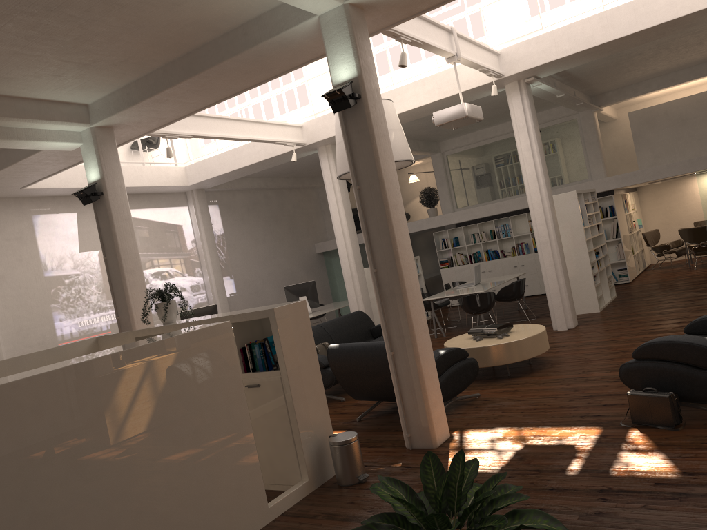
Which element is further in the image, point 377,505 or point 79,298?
point 79,298

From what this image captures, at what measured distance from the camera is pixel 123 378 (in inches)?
184

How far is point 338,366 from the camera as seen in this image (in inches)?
327

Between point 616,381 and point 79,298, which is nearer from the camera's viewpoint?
point 616,381

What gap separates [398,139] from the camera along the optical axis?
10146mm

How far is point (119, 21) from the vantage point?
22.2ft

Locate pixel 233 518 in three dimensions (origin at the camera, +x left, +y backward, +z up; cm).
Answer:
(105, -534, -221)

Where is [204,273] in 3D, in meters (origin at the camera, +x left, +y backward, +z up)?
(4.24, -17.36, -0.24)

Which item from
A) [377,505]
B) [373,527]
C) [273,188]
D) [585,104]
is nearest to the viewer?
[373,527]

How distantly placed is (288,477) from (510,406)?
3.06 meters

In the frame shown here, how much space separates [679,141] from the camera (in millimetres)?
16727

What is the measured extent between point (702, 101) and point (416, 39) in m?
11.6

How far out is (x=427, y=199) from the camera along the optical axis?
20995 mm

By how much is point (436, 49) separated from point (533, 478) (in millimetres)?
6234

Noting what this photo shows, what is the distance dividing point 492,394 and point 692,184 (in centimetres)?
1493

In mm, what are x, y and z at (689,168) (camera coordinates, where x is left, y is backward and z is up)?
(-8450, -15402, 2423)

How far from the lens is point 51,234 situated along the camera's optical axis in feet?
45.6

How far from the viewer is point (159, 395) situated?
492 cm

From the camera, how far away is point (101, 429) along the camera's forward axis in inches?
176

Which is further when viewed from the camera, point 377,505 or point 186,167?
point 186,167

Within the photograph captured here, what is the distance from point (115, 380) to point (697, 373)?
5279 millimetres

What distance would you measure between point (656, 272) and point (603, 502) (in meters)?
15.2

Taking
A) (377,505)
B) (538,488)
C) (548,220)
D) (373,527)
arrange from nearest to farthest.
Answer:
1. (373,527)
2. (538,488)
3. (377,505)
4. (548,220)
